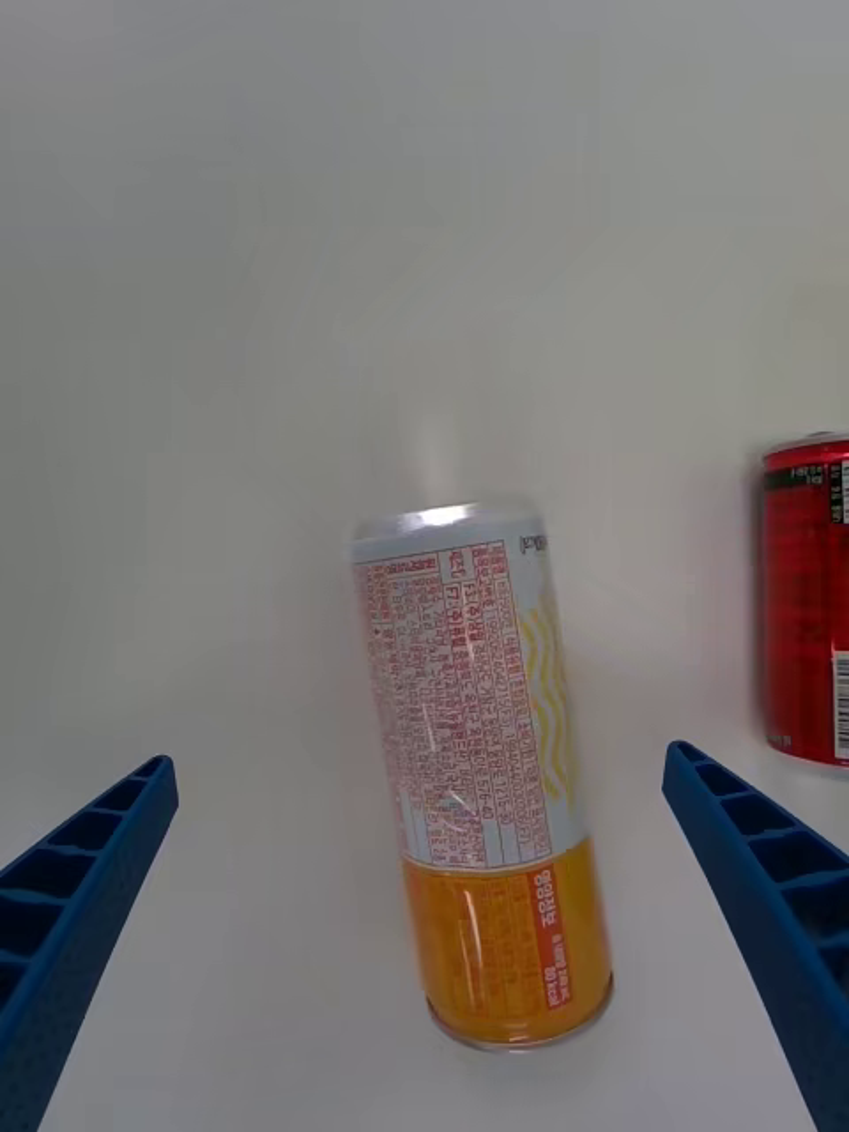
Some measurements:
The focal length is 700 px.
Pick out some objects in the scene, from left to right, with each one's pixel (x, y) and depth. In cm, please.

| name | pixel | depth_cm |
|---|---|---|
| white and orange can | [462, 634] | 16.3 |
| red can | [805, 510] | 21.2 |

